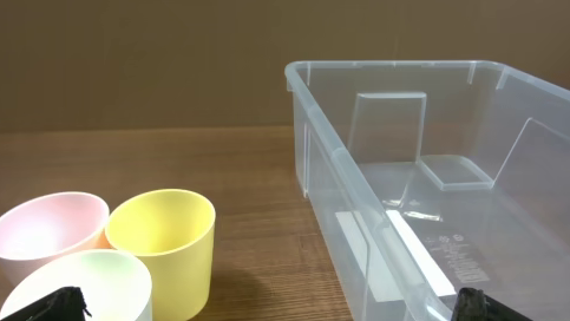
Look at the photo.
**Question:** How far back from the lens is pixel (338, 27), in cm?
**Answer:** That's 56.2 cm.

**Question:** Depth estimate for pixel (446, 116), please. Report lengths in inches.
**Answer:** Roughly 19.8 in.

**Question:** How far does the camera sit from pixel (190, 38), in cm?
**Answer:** I'd estimate 54.0 cm.

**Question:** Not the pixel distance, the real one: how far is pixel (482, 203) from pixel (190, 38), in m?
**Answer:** Best guess: 0.434 m.

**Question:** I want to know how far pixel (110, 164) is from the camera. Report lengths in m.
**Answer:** Around 0.496 m.

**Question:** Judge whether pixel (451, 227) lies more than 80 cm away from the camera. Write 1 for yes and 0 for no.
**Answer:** 0

